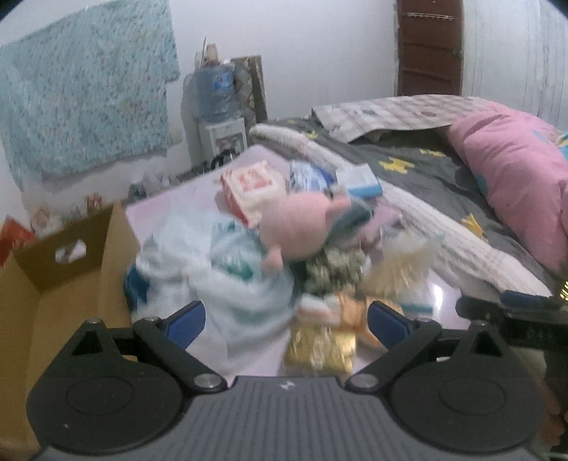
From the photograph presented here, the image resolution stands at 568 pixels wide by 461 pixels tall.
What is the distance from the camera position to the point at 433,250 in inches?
12.55

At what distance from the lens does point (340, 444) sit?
39 mm

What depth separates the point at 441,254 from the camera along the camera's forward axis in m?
0.349

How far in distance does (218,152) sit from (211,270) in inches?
60.91

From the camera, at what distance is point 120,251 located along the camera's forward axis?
319 mm

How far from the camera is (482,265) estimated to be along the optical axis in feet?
0.995

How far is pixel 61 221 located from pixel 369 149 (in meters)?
1.870

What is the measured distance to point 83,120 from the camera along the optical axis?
3.916 feet

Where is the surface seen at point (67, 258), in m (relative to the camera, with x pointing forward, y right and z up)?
(0.369, -0.410, -0.031)

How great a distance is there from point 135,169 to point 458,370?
1.979m

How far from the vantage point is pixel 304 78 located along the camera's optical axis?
6.038 feet

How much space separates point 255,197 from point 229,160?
1.187m

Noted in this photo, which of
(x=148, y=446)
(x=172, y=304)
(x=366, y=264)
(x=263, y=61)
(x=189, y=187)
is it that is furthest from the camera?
(x=263, y=61)

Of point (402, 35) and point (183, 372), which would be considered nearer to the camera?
point (183, 372)

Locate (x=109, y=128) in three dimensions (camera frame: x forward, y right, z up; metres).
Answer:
(1.336, -1.161, 0.742)

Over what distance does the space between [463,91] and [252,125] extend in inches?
78.81

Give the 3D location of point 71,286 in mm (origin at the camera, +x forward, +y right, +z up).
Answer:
(377, -409, -85)

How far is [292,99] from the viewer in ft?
6.209

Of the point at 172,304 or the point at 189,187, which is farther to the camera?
the point at 189,187

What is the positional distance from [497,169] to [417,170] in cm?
19.1

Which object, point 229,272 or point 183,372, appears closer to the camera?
point 183,372

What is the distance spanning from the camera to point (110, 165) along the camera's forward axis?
57.93 inches

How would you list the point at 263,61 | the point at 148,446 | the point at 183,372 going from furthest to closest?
the point at 263,61
the point at 183,372
the point at 148,446
